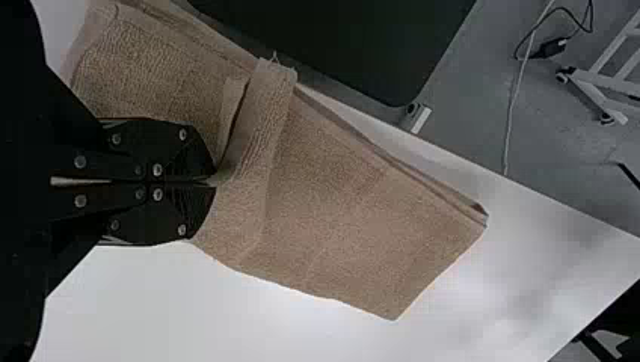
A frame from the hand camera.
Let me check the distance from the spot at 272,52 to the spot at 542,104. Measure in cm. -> 119.2 cm
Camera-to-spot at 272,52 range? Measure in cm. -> 100.0 cm
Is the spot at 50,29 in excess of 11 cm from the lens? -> Yes
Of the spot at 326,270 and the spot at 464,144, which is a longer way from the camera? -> The spot at 464,144
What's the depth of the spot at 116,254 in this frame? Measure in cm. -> 28.5 cm
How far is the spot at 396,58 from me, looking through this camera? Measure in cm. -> 77.0 cm
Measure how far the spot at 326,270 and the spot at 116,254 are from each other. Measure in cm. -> 19.3 cm
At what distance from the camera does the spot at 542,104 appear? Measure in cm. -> 142.2 cm
